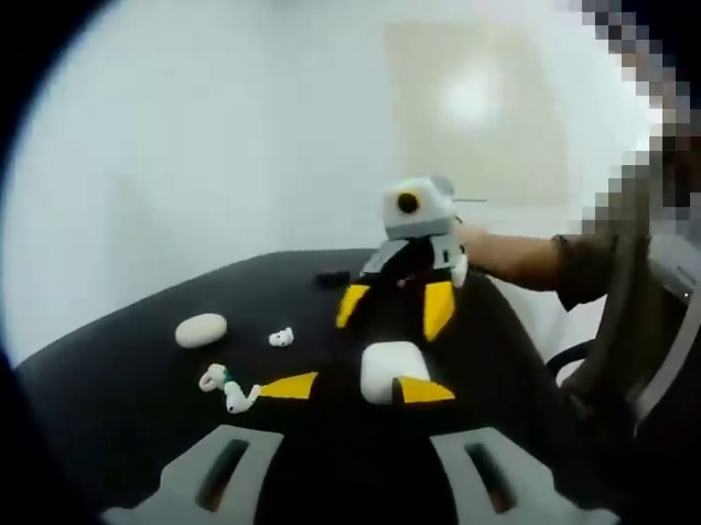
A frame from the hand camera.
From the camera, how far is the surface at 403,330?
About 22 centimeters.

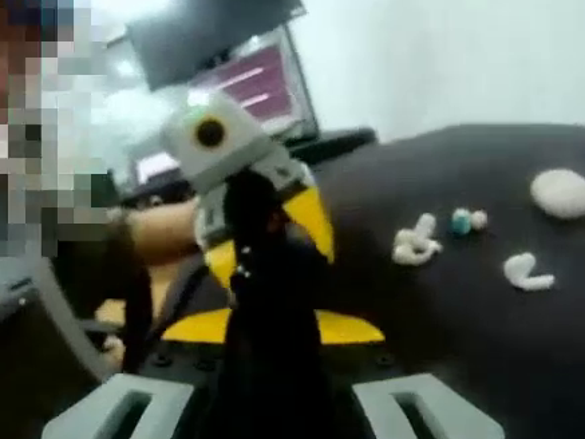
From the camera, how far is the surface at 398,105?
About 100 centimeters.

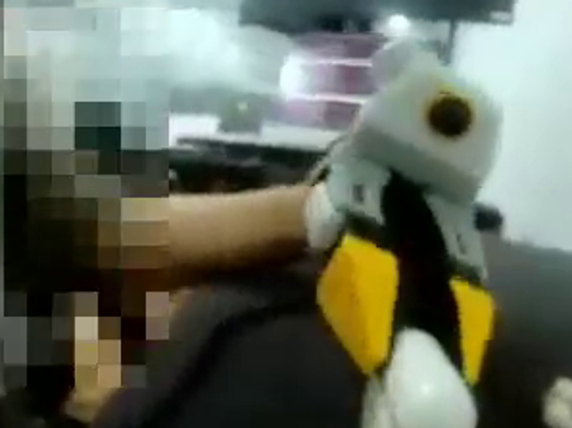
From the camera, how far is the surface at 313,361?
About 19 centimeters.

